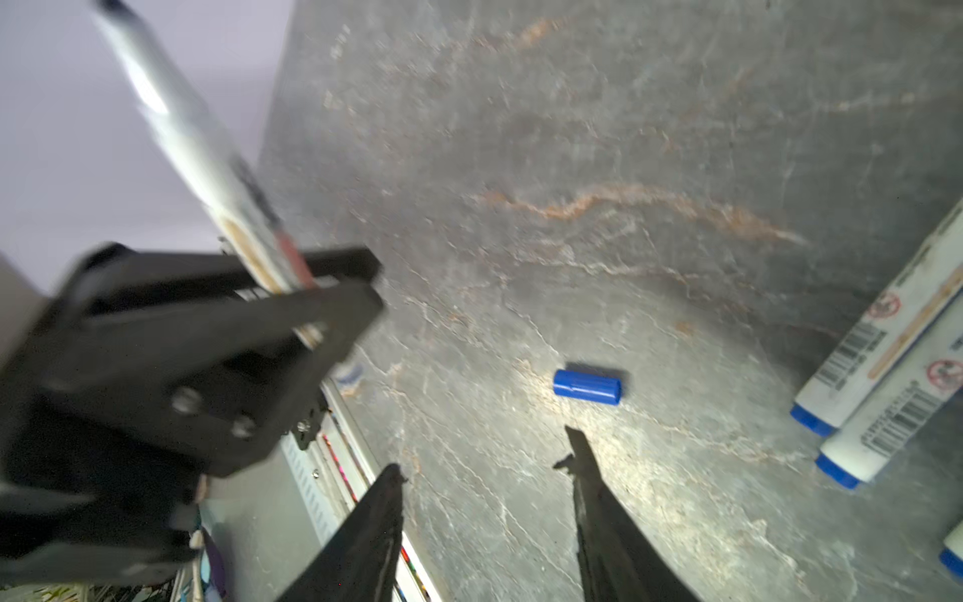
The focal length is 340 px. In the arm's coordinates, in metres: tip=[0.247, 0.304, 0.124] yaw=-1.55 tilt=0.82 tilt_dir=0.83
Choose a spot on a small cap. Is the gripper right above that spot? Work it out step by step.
Small cap: at (824, 462)
Going straight down, the gripper lands at: (605, 404)
Offset right in the image ~ 0.080 m
Offset up in the image ~ -0.009 m
Image right, in the arm's axes = (cos(yaw), sin(yaw)) = (cos(-1.55), sin(-1.55)) = (0.021, -1.000)
Image up, in the arm's axes = (-sin(yaw), cos(yaw)) = (1.000, 0.021)
Move = offset right * image right + offset up * image up = 0.080 * (0.021, -1.000) + (-0.009) * (1.000, 0.021) = (-0.007, -0.080) m
Target = tip + move = (0.247, 0.304) + (-0.007, -0.080) = (0.240, 0.224) m
Length of the move = sqrt((-0.007)**2 + (-0.080)**2) = 0.080 m
Lined up (within 0.02 m)? 0.080 >= 0.02, so no
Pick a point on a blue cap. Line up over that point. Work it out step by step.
Blue cap: at (590, 387)
Going straight down, the gripper lands at: (605, 404)
Offset right in the image ~ -0.008 m
Offset up in the image ~ 0.007 m
Image right, in the arm's axes = (cos(yaw), sin(yaw)) = (cos(-1.55), sin(-1.55)) = (0.021, -1.000)
Image up, in the arm's axes = (-sin(yaw), cos(yaw)) = (1.000, 0.021)
Move = offset right * image right + offset up * image up = -0.008 * (0.021, -1.000) + 0.007 * (1.000, 0.021) = (0.007, 0.008) m
Target = tip + move = (0.247, 0.304) + (0.007, 0.008) = (0.254, 0.312) m
Length of the move = sqrt(0.007**2 + 0.008**2) = 0.011 m
Already lined up (within 0.02 m)? 0.011 < 0.02, so yes
